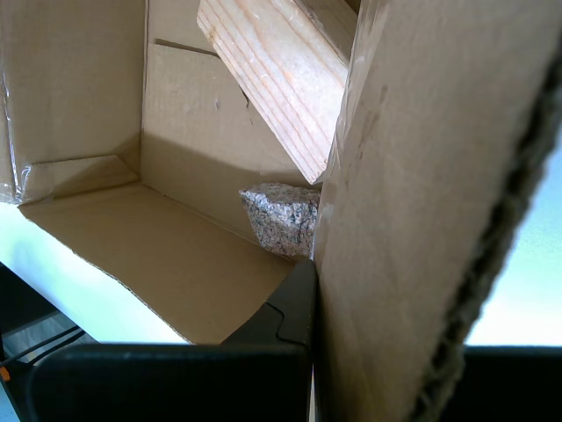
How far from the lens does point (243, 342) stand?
58mm

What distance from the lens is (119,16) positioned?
0.837 ft

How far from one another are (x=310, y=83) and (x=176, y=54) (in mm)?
153

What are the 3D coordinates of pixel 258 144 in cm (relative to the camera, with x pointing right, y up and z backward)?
(-2.0, 4.8, -24.1)

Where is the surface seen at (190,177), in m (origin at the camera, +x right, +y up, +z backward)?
(-0.081, 0.030, -0.287)

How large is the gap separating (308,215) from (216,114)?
0.360ft

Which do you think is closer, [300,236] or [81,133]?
[300,236]

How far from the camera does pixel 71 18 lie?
0.751ft

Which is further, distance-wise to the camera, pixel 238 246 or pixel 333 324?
pixel 238 246

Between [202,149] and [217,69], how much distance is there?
0.06m

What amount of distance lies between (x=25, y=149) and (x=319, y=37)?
21.5 centimetres

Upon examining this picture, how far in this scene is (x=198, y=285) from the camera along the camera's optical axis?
0.682ft

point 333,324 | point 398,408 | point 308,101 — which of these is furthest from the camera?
point 308,101

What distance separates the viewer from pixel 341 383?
0.214 ft

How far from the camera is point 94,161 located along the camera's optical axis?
27.7 cm

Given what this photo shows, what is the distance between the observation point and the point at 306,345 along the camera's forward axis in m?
0.06

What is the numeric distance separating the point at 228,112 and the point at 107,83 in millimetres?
102

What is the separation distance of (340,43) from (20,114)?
21.4 cm

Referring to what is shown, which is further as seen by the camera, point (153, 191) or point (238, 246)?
point (153, 191)

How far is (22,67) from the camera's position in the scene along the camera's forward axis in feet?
0.71

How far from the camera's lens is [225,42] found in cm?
19.2

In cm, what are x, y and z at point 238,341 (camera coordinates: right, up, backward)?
(-0.8, -2.2, -5.9)

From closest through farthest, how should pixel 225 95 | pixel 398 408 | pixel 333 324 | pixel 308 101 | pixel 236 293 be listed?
pixel 398 408 < pixel 333 324 < pixel 308 101 < pixel 236 293 < pixel 225 95
